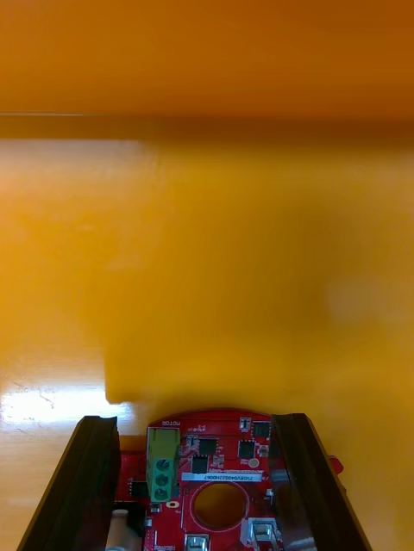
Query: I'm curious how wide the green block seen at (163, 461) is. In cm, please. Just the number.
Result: 1.0
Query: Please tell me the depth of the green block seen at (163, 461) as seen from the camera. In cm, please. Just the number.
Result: 10.3
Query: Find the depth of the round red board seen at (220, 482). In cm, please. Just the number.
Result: 11.8
